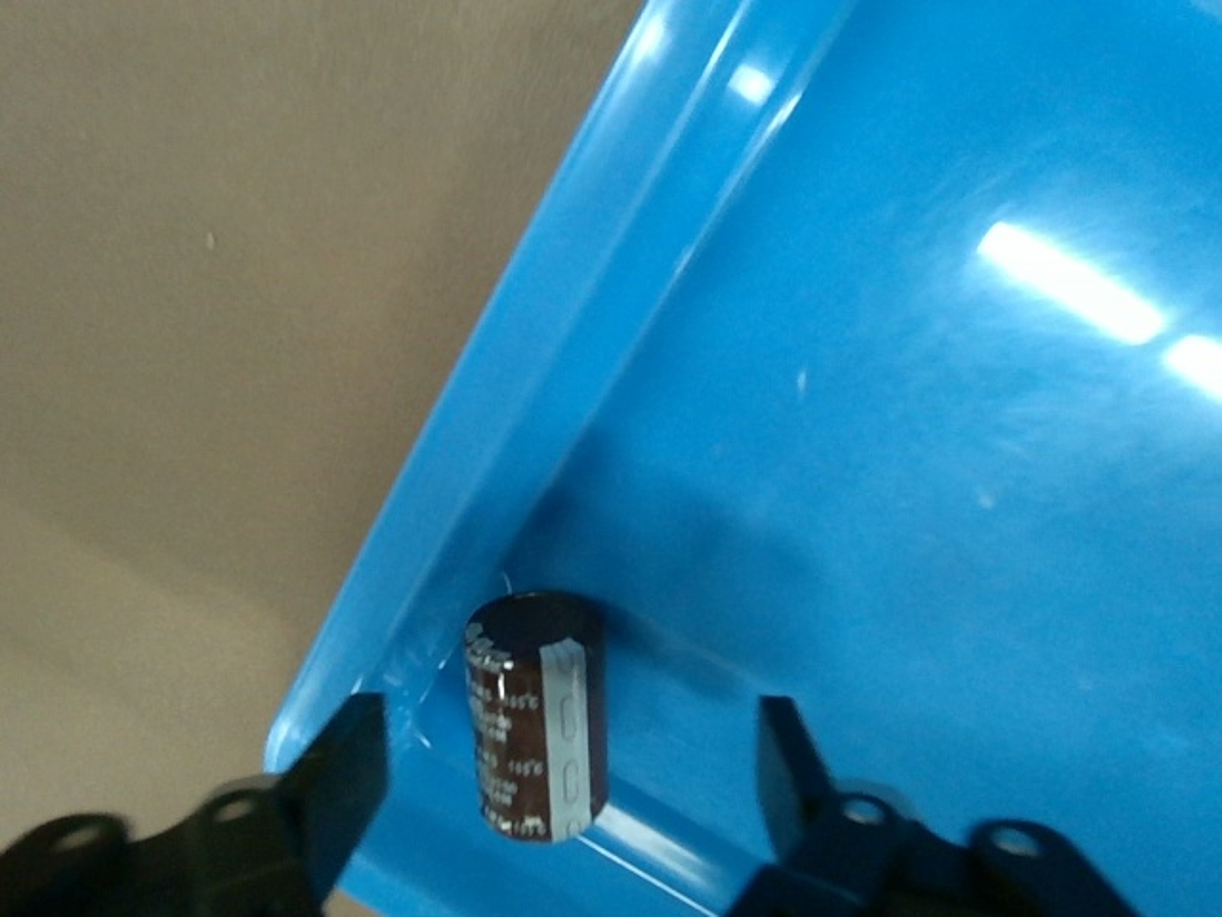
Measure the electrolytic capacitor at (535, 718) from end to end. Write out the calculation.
Actual size ≈ 5.1 cm
Opposite edges: (533, 592), (538, 843)
Size in pixels = √((538 - 533)² + (843 - 592)²) = 251 px
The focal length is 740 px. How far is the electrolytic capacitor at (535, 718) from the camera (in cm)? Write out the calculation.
Depth = focal length × actual size / size in pixels = 740 × 5.1 / 251 = 15.0 cm
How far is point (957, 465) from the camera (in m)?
0.141
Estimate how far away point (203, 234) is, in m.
0.154
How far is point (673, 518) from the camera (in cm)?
15.4
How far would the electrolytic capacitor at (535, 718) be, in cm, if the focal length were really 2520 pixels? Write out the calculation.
Depth = focal length × actual size / size in pixels = 2520 × 5.1 / 251 = 51.2 cm
